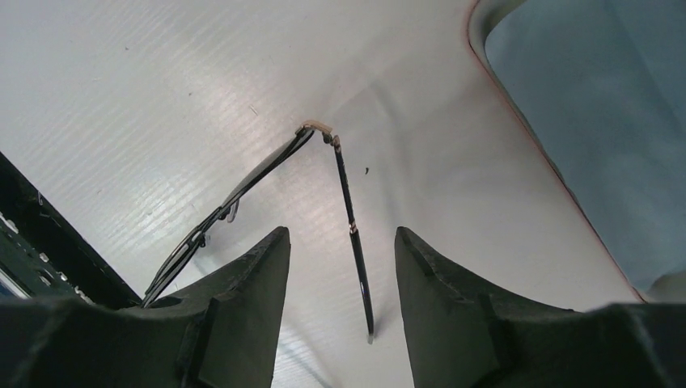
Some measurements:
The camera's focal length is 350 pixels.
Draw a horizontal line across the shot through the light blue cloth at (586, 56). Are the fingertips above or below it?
below

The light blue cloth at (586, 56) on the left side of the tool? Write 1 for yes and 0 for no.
0

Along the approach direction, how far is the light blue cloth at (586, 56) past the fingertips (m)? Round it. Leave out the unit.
0.04

